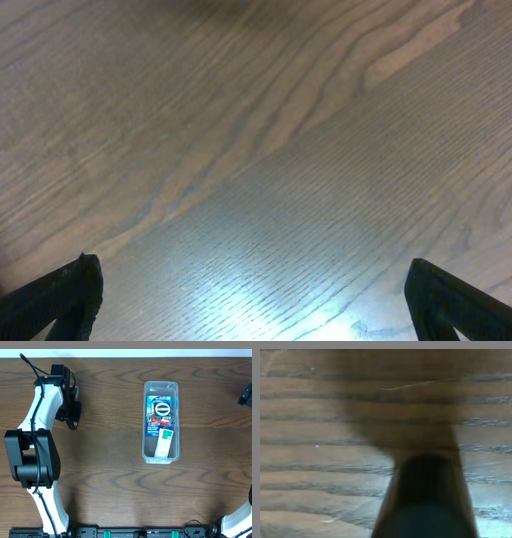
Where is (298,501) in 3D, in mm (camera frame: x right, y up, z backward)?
(-42, -29, -158)

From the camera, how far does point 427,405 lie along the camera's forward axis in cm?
13.5

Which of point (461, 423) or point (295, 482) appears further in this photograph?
point (295, 482)

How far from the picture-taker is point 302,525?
16.1 centimetres

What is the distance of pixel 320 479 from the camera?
0.501ft

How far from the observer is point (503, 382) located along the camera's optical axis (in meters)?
0.127

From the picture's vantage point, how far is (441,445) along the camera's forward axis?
0.138 metres

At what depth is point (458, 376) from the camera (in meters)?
0.130

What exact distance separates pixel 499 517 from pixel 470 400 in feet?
0.185

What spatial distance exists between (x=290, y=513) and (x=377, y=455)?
5.5cm

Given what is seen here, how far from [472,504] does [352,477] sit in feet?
0.190

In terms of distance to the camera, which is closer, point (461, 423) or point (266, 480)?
point (461, 423)

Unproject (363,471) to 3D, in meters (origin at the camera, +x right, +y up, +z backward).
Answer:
(-0.010, -0.013, -0.148)

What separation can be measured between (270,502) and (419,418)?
0.085 meters

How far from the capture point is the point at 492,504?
0.141m

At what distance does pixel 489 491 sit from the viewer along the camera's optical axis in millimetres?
140

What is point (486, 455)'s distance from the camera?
0.445 ft

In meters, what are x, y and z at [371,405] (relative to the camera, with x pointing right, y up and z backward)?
(-0.006, 0.016, -0.139)

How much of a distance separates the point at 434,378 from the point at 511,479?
56 mm

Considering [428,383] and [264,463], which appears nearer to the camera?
[428,383]

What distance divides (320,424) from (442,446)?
5.5 cm
